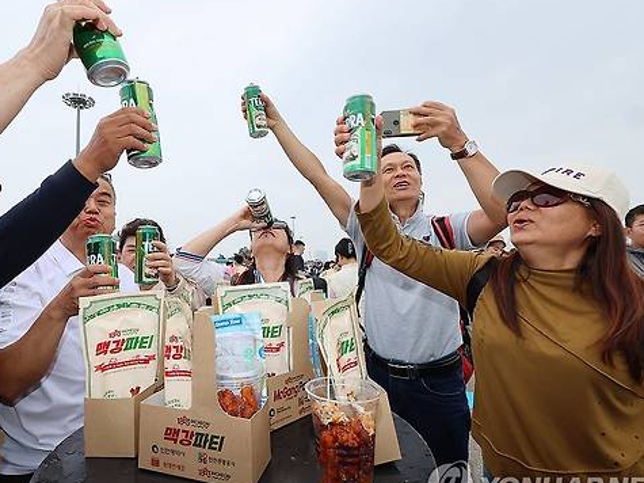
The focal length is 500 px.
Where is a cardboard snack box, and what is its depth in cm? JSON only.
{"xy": [204, 428], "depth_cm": 60.3}
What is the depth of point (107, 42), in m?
0.653
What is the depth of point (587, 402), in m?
0.742
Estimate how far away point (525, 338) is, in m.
0.800
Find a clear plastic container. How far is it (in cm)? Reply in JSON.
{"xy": [345, 442], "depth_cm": 54.8}
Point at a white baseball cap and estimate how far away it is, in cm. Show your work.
Location: (570, 182)
Endpoints: (498, 175), (627, 190)
Span in the image = sqrt((627 - 498)**2 + (190 - 175)**2) = 130 px
True span ~ 21.5 cm
Distance = focal length * true span / span in the image = 500 * 21.5 / 130 = 82.7 cm
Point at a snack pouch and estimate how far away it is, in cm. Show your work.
Location: (176, 353)
Endpoints: (176, 297), (178, 407)
Span in the image = sqrt((178 - 176)**2 + (407 - 297)**2) = 110 px
True span ~ 14.8 cm
Distance = focal length * true span / span in the image = 500 * 14.8 / 110 = 67.3 cm
